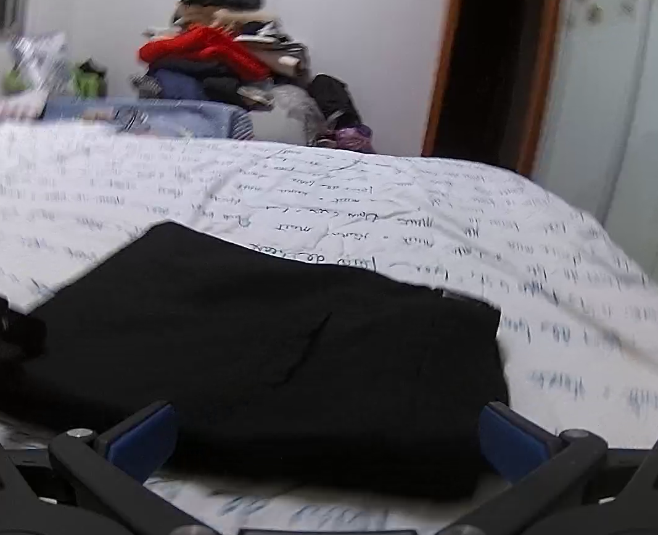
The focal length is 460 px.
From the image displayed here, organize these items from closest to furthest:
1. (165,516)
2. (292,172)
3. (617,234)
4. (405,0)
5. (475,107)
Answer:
(165,516) < (292,172) < (617,234) < (405,0) < (475,107)

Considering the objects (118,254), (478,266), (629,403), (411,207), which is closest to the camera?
(629,403)

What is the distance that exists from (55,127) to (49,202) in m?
0.64

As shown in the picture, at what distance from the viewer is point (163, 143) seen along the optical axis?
2.695 feet

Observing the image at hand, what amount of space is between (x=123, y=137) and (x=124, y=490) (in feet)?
3.02

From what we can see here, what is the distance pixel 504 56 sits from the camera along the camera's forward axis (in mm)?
3507

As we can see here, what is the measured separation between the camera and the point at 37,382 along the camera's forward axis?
169 mm

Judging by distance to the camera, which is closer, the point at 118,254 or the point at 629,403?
the point at 629,403

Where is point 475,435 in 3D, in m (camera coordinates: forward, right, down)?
(0.167, 0.058, 0.066)

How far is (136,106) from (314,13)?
159.4 cm

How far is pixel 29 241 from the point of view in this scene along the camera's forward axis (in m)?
0.36

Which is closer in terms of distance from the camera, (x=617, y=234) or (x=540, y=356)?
(x=540, y=356)

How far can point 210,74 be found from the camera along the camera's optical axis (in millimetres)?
2119

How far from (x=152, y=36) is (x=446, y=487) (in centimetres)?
287.7

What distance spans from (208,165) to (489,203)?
1.395 feet

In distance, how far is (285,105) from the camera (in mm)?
2364

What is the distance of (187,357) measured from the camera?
213 millimetres

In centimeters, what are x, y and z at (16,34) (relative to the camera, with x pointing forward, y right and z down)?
(219.3, -202.0, -156.0)

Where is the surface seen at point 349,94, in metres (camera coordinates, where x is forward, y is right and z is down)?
(2.658, 0.125, -1.053)

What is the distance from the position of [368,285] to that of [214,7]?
2.50 meters

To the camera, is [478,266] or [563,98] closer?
[478,266]

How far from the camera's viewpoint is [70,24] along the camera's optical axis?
8.443ft

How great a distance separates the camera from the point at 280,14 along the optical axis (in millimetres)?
2546
